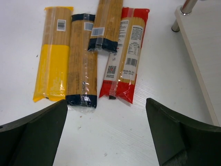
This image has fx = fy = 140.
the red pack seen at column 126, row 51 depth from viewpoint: 362 mm
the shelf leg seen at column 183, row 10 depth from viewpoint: 335 mm
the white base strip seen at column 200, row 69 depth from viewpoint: 296 mm
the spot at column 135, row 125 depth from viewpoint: 334 mm
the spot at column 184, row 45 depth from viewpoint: 388 mm
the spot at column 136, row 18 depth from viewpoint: 390 mm
